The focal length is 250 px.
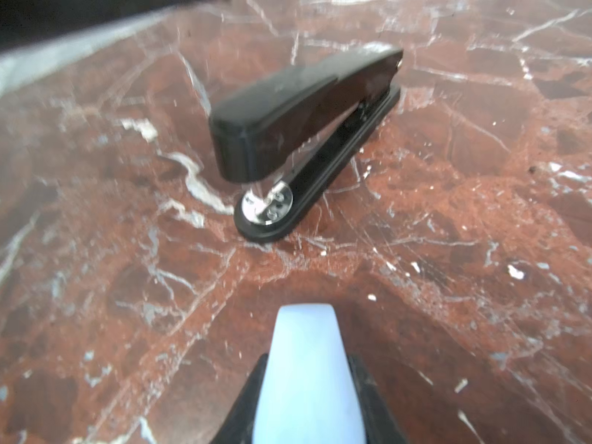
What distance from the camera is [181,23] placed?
341 millimetres

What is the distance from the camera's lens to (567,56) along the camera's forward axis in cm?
18.3

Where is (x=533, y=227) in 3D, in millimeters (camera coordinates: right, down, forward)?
(117, 2, 118)

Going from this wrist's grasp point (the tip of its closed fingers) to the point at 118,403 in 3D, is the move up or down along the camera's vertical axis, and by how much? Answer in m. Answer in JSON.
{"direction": "down", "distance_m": 0.020}

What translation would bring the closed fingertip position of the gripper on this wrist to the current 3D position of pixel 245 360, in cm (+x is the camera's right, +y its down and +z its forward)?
(-2.5, 0.4, 1.4)

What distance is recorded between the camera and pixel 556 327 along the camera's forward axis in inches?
3.73

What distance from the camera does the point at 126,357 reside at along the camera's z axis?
11.7cm

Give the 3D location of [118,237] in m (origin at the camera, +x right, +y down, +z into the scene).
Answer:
(-0.106, 0.009, 0.156)

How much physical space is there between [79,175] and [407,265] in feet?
0.77

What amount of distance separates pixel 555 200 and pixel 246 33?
1.042ft

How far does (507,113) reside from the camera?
0.528ft

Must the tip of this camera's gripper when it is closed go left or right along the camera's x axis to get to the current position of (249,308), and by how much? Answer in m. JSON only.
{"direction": "left", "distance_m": 0.025}

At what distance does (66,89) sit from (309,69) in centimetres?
30.6

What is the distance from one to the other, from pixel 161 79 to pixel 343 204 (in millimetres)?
237

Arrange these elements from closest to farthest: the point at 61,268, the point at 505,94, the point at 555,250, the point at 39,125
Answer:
the point at 555,250, the point at 61,268, the point at 505,94, the point at 39,125

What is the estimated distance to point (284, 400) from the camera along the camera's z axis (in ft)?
0.21

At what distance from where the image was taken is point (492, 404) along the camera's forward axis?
3.39 inches

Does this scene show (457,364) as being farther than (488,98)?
No

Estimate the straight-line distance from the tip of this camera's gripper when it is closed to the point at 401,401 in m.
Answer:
0.04

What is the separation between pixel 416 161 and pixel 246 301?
0.409 feet

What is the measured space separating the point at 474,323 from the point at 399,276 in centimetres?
3.3

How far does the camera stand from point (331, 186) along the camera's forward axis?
15.1 centimetres

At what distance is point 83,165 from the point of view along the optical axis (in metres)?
0.20

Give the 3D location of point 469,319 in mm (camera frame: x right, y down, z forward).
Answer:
(73, 38, 101)

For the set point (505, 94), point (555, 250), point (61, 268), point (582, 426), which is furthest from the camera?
point (505, 94)

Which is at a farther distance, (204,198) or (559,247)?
(204,198)
